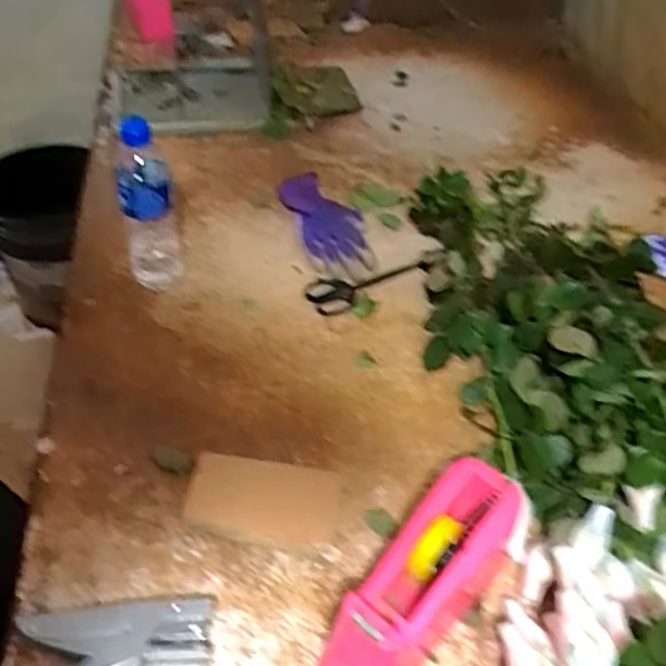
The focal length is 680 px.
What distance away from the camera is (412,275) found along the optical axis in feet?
2.944

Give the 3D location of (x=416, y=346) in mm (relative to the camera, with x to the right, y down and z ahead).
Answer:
(102, 16, 823)

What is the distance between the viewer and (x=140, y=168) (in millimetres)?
727

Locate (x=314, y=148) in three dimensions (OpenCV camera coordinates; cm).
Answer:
(-3.1, -31.2, 114.5)

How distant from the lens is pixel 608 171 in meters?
1.142

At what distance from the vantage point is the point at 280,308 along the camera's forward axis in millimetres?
842

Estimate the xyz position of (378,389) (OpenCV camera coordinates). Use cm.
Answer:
(5.2, 6.4, 76.5)

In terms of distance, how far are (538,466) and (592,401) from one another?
0.088m

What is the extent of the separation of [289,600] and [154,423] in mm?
240

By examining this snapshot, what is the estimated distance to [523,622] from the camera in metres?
0.569

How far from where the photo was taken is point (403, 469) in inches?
27.09

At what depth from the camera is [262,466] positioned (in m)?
0.652

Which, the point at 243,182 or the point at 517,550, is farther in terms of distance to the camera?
the point at 243,182

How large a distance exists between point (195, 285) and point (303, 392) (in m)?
0.190

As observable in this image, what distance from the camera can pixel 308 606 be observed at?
595 mm

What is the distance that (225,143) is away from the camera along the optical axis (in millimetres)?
1032

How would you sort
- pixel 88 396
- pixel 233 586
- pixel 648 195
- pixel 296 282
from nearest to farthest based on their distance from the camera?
pixel 233 586
pixel 88 396
pixel 296 282
pixel 648 195

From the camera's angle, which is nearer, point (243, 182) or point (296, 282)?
point (296, 282)

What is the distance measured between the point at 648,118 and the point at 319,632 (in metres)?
1.165

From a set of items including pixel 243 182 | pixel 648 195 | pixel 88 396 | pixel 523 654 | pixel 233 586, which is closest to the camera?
pixel 523 654

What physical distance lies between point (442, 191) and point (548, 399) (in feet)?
1.319

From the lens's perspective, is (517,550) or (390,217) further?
(390,217)

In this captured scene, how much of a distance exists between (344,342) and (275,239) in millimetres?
203
